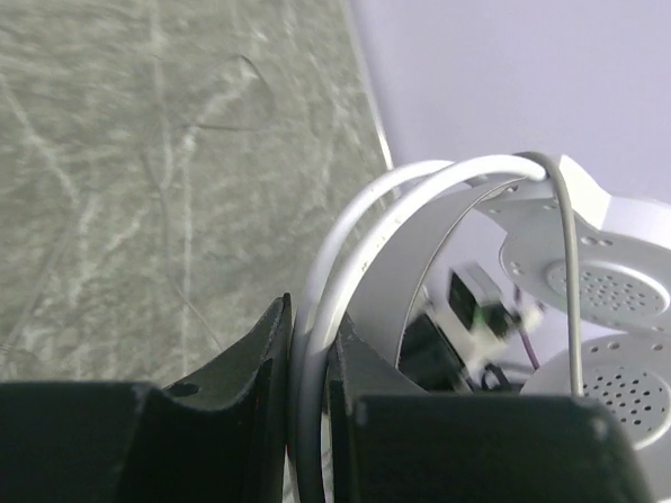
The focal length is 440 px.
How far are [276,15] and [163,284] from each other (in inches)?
16.51

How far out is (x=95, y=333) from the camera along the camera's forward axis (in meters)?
0.41

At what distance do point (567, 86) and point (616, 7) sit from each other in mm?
105

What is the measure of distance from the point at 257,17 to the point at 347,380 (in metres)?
0.63

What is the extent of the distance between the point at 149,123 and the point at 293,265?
246 mm

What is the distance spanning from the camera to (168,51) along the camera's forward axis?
1.622 feet

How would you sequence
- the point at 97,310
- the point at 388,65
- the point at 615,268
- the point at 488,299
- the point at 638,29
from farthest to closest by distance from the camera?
1. the point at 388,65
2. the point at 638,29
3. the point at 97,310
4. the point at 488,299
5. the point at 615,268

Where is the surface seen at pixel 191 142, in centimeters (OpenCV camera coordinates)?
(-16.5, -12.5, 50.4)

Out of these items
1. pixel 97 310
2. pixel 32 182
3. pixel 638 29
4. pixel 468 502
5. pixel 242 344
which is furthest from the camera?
pixel 638 29

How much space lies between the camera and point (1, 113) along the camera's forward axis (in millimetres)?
371

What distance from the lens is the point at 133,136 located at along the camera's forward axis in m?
0.45

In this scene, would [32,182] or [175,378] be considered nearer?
[32,182]

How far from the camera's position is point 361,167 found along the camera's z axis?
73.1 centimetres

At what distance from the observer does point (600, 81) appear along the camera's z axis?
2.003ft

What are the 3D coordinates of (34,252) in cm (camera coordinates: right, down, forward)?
(-26.2, 0.1, 37.6)

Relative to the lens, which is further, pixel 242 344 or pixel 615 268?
pixel 615 268

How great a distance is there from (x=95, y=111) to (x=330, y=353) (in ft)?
1.40

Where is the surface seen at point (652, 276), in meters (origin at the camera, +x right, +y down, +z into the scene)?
(0.131, 0.010, 0.181)

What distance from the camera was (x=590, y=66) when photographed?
24.14 inches

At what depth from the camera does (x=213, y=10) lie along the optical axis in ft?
1.79

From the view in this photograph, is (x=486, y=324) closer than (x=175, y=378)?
Yes

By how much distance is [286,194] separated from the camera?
1.975 feet

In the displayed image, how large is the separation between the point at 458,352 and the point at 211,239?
0.30m
